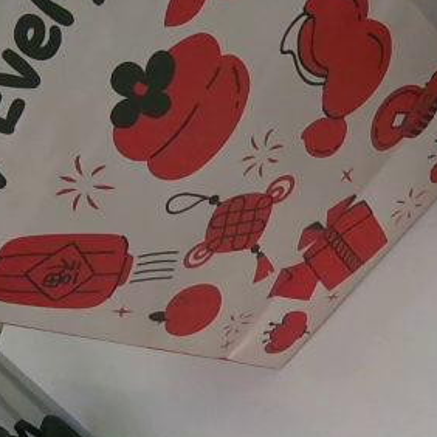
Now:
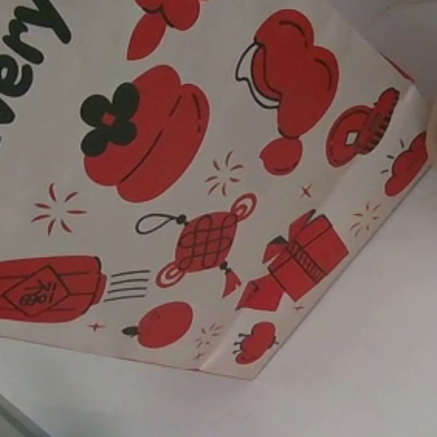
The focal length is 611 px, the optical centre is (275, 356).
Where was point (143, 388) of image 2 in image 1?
[166, 371]
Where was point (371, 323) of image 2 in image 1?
[408, 315]
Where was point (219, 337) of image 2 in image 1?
[248, 325]
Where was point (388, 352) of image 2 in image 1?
[425, 347]
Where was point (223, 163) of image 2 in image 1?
[262, 142]
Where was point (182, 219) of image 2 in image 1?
[214, 199]
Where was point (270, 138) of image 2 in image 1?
[313, 117]
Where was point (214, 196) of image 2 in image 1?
[250, 176]
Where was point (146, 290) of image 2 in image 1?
[173, 271]
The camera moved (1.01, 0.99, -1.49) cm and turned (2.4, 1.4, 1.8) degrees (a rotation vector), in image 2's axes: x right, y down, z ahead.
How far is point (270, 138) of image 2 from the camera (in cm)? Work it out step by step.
Same point in image 1: (313, 117)
Lens distortion: small
With the camera's turn undone = (313, 117) rotated by (-2.4, -1.4, -1.8) degrees = (291, 145)
Parallax in x = 291 − 270 = 21 px
Pixels from centre = 291 − 275 = 16 px
Depth = (focal length × move right − pixels from centre × move ahead) ÷ parallax = (611 × 1.01 − 16 × (-1.49)) ÷ 21 = (617.11 − (-23.84)) ÷ 21 = 640.95 ÷ 21 = 30.5 cm
